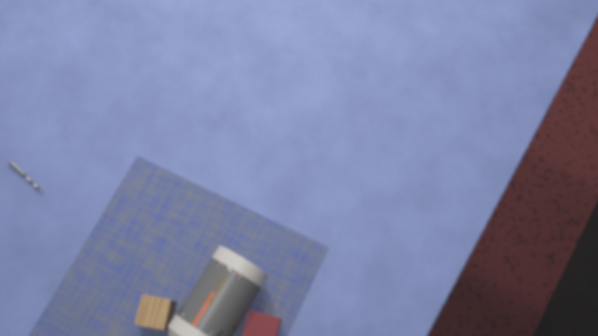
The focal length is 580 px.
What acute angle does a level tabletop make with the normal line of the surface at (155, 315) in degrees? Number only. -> 89
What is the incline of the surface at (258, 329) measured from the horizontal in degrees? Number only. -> 0
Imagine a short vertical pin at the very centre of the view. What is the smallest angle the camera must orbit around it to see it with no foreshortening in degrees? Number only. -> 73
